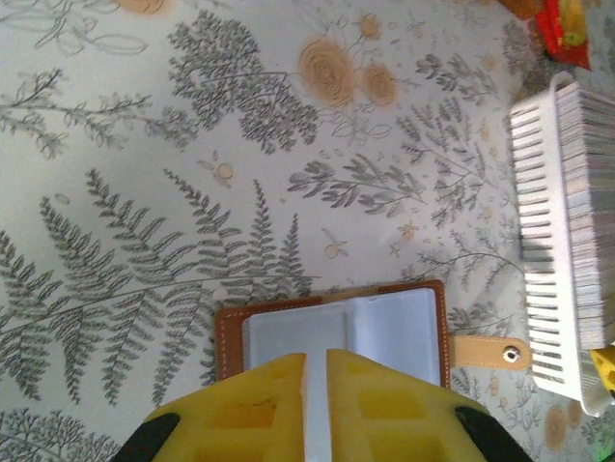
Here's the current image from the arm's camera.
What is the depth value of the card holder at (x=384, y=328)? ~21.9 cm
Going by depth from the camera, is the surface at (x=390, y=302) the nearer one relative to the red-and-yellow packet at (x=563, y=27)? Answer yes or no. yes
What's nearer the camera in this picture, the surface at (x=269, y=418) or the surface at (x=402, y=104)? the surface at (x=269, y=418)
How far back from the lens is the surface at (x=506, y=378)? ~29.7 cm
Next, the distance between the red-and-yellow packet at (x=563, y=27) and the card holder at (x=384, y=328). ~35.7 cm
